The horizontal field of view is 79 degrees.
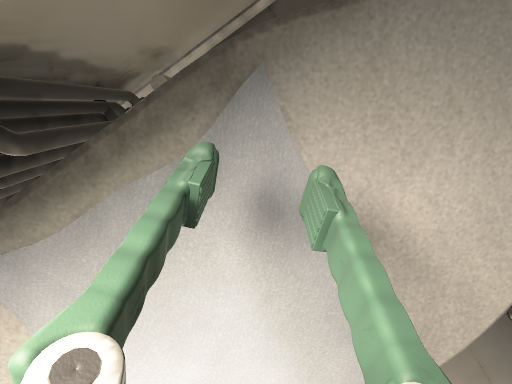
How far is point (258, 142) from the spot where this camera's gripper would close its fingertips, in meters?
0.077

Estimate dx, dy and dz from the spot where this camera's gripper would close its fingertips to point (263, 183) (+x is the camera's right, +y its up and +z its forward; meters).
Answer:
(0.003, 0.001, 0.079)

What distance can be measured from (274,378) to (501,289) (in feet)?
0.765

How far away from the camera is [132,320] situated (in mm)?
94

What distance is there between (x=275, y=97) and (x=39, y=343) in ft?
0.685

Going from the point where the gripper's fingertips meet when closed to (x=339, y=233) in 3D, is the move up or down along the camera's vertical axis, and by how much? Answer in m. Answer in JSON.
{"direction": "down", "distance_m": 0.024}

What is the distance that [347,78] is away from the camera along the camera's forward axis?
0.779ft

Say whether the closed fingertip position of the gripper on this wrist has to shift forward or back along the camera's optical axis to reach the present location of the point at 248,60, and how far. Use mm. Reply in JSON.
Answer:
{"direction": "forward", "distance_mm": 54}

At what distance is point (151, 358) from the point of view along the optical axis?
0.299 m

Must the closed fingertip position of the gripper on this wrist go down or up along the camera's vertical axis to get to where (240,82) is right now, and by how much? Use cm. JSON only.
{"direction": "up", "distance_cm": 7.7}

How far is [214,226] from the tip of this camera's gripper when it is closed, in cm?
10.3

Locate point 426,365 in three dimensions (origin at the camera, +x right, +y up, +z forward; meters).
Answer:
(0.045, -0.046, 0.083)

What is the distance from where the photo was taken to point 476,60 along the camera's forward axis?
237 millimetres

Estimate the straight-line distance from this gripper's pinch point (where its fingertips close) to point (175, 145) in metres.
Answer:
0.101

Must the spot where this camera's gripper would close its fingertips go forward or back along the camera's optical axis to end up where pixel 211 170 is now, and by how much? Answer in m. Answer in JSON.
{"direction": "back", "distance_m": 0.020}

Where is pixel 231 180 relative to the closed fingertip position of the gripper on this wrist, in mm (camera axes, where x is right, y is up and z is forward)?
(-23, 4, 78)

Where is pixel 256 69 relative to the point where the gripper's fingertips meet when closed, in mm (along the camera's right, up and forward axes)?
(-2, 85, 55)

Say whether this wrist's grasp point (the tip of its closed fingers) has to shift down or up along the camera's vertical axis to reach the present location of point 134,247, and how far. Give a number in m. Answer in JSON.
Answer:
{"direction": "down", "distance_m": 0.023}

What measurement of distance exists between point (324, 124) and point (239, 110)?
0.068 m

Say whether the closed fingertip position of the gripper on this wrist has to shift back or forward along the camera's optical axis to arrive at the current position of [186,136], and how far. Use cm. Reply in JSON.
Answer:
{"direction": "forward", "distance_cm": 6.8}
